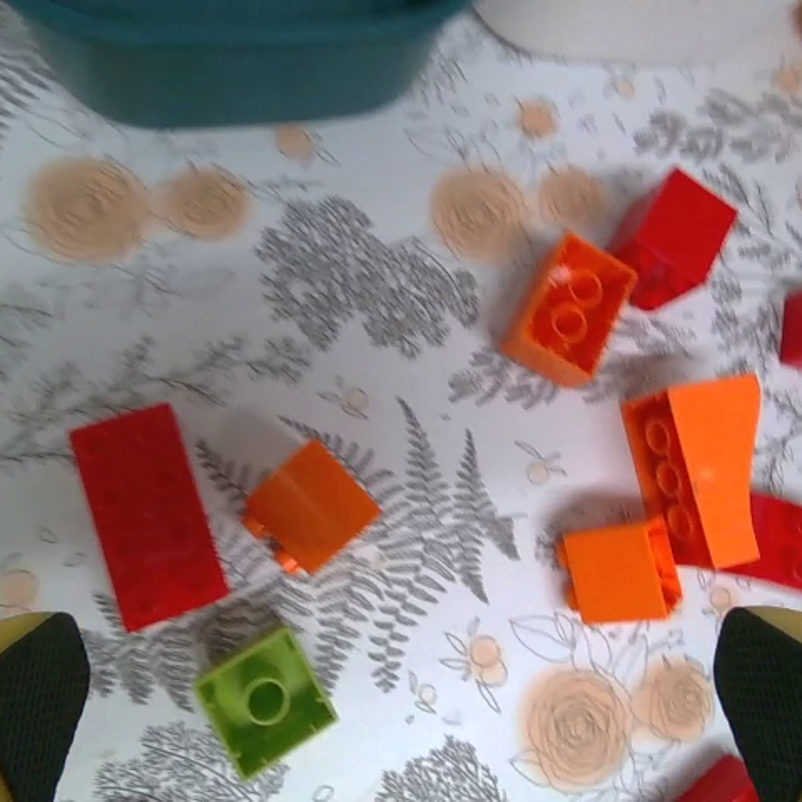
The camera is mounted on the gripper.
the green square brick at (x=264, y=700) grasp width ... 3 cm
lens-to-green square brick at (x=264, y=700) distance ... 19 cm
